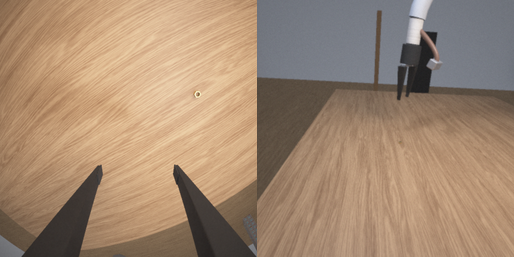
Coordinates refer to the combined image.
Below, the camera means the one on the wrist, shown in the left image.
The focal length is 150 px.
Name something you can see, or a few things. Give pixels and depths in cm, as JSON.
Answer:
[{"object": "nut", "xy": [195, 93], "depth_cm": 20.6}]

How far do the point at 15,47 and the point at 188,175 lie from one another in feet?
1.29

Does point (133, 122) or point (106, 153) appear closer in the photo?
point (133, 122)

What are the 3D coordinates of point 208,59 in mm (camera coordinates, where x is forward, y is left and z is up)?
(189, -116, 103)

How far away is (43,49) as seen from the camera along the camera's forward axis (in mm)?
189

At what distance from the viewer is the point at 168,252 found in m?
1.74

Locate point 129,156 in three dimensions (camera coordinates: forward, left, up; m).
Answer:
(0.256, -0.002, -0.048)

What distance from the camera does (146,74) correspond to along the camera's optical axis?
20.4 centimetres

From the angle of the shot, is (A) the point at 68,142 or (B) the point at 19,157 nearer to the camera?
(A) the point at 68,142

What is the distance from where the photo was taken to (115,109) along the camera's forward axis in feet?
0.74

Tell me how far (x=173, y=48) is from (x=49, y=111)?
0.698ft

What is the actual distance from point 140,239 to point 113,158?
1.83 meters

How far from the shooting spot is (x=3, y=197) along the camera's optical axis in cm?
34.0

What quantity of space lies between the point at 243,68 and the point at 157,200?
0.31 m

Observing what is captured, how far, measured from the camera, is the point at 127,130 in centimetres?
23.7

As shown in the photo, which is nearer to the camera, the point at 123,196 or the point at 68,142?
the point at 68,142

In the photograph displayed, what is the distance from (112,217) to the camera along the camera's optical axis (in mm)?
329

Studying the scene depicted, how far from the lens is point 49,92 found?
0.22 m
